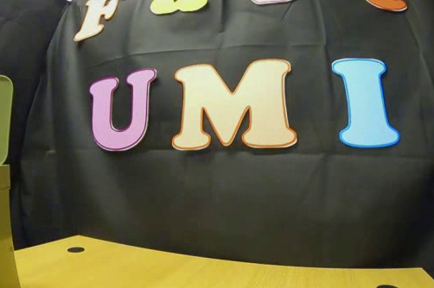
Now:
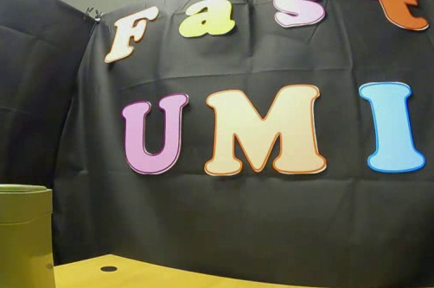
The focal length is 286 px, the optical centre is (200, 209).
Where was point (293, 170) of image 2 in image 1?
[262, 143]
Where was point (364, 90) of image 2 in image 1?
[337, 65]
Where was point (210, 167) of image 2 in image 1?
[178, 142]
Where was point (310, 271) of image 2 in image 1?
[282, 248]
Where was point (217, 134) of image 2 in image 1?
[185, 108]
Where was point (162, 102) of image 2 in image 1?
[129, 77]
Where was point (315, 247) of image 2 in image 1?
[286, 223]
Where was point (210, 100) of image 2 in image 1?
[179, 75]
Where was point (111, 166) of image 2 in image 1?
[79, 144]
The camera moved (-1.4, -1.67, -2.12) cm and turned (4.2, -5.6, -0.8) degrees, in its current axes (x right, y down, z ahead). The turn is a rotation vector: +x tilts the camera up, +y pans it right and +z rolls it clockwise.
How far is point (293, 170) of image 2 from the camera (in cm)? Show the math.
In image 1: (262, 143)
Lens distortion: too large to triangulate
Estimated depth ≈ 71.5 cm
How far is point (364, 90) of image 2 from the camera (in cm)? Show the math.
In image 1: (337, 65)
Lens distortion: too large to triangulate
Estimated depth ≈ 61.0 cm
